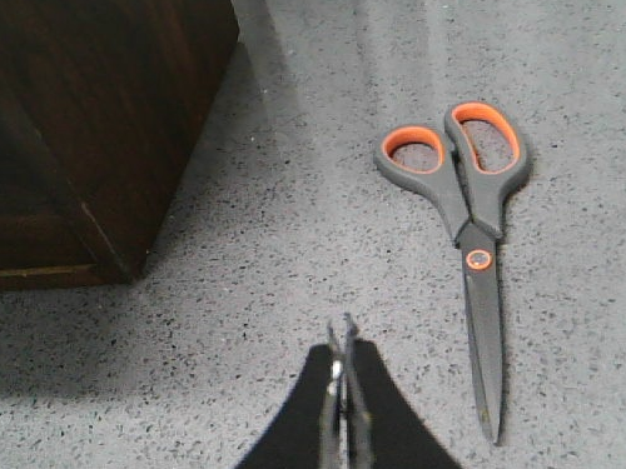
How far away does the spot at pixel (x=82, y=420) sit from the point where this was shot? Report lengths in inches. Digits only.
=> 10.5
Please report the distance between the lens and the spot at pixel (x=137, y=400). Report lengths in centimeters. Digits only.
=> 26.8
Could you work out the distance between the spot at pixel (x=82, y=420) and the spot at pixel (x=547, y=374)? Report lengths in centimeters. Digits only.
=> 19.2
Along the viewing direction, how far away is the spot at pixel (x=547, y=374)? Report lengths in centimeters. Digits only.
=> 23.5
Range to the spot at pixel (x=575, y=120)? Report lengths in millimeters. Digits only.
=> 336
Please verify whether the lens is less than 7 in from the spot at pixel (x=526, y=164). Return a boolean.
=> False
